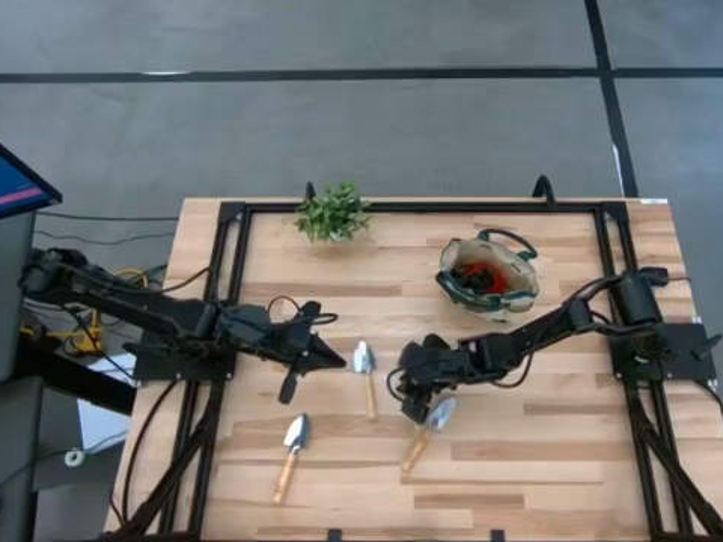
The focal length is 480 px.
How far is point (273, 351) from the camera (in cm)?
82.2
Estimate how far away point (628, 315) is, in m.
0.687
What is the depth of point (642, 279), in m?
0.699
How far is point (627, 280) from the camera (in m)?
0.699
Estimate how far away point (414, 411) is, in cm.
87.7
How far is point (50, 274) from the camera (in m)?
0.752
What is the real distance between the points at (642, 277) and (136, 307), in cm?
77.8
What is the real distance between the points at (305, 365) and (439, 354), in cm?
23.2
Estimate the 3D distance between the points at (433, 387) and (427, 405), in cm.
3.6
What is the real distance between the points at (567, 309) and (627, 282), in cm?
9.4
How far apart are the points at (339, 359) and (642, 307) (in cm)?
50.8
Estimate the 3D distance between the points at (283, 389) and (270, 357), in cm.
7.0
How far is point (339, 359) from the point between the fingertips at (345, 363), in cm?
1.6
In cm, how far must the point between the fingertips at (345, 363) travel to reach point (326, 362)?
4.1
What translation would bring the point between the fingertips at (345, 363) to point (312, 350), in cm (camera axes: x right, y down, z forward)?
-5.8, -2.7, -1.1
